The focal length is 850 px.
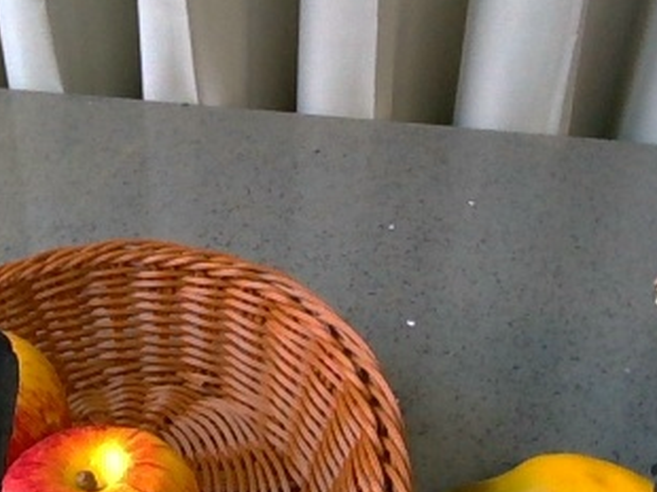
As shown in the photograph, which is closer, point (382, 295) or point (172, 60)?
point (382, 295)

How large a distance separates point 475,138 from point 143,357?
358 millimetres

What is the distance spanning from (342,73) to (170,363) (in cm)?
32.4

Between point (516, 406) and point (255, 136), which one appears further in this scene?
point (255, 136)

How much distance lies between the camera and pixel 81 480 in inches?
11.04

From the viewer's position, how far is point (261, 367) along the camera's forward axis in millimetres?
388

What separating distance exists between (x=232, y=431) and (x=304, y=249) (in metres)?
0.170

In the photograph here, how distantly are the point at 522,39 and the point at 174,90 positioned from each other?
0.275 meters

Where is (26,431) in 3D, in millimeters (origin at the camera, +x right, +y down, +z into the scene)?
(-109, 67, 303)

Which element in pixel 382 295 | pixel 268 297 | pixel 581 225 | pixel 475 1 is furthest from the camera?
pixel 475 1

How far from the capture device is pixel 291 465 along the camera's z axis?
1.211 feet

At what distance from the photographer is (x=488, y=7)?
0.627 metres

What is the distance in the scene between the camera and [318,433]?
353 mm

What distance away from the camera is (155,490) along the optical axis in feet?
0.900

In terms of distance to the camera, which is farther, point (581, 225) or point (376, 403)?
point (581, 225)

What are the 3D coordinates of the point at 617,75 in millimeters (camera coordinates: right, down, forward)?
(229, -136, 678)

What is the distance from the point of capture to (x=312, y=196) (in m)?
0.584

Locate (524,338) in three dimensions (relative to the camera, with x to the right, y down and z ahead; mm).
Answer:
(107, 50, 476)

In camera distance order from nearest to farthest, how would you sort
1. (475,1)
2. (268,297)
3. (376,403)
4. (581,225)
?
(376,403)
(268,297)
(581,225)
(475,1)

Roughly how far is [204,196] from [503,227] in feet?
0.659

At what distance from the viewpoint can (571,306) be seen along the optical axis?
50.1 centimetres

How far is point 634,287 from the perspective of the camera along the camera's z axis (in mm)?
520

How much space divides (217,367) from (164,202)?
0.646 feet
